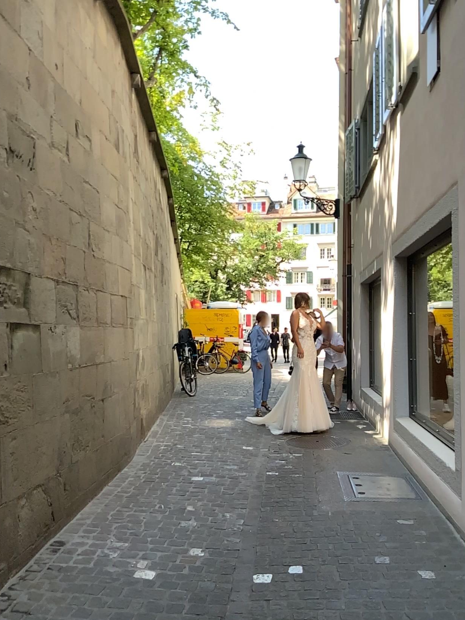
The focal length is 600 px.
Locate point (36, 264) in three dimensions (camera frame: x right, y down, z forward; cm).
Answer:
(-120, -28, 372)

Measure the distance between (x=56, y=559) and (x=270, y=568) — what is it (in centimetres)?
119

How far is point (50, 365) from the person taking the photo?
12.7ft

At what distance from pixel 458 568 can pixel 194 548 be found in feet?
4.93

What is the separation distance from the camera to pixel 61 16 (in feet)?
14.7

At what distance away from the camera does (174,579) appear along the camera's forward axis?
126 inches

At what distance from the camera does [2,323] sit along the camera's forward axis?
319cm

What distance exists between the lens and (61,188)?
4.24 meters

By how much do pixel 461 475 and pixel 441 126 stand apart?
7.58 ft

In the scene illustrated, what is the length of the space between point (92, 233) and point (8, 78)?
1.68 metres

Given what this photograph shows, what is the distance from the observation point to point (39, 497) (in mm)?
3594

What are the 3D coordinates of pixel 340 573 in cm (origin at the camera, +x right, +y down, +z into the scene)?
(57, 140, 319)

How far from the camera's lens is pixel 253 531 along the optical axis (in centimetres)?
389

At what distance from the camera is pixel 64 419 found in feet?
13.4

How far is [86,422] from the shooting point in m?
4.59

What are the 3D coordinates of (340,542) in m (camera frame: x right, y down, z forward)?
(0.65, 1.41, 3.62)
